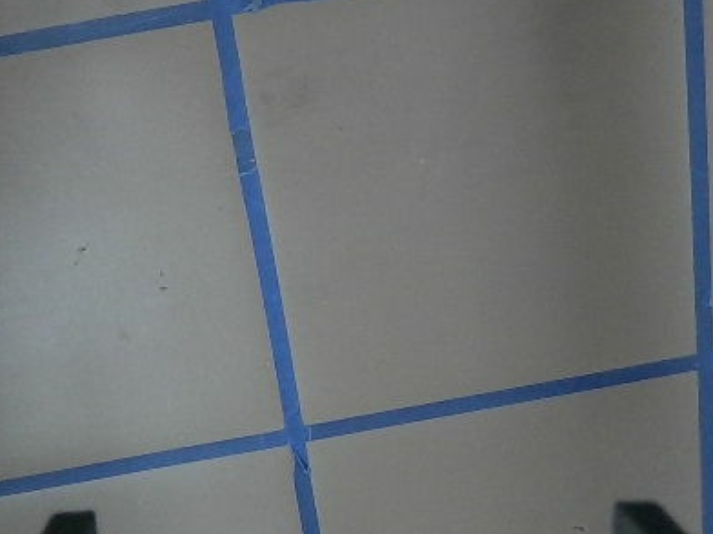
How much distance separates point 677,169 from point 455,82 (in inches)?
5.21

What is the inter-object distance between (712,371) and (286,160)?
27.7cm

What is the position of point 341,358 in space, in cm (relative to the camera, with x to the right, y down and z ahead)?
(-0.9, 5.1, 47.7)

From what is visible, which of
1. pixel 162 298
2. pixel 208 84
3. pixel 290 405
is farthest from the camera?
pixel 290 405

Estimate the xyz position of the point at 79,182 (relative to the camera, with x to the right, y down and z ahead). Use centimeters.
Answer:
(-14.3, -4.4, 42.6)

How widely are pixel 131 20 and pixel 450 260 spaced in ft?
0.687

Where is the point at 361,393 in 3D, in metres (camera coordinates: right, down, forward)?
(0.002, 0.071, 0.485)

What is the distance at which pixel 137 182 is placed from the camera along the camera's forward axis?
43.0cm

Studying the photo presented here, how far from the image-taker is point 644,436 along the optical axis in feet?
1.701

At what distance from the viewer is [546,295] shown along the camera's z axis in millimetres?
482

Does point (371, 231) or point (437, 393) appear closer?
point (371, 231)

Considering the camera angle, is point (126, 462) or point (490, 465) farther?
point (490, 465)

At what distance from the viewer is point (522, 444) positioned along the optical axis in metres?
0.509

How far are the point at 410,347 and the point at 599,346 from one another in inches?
4.27

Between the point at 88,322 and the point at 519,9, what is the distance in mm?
279

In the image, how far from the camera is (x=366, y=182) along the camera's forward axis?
447 mm

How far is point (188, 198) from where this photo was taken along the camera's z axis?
0.437m

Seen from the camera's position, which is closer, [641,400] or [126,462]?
[126,462]

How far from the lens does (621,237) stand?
47.7cm

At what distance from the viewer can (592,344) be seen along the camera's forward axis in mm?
495

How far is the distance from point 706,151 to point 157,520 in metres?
0.370

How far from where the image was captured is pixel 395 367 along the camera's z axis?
0.483 metres

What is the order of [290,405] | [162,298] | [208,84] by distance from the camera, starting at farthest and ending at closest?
1. [290,405]
2. [162,298]
3. [208,84]
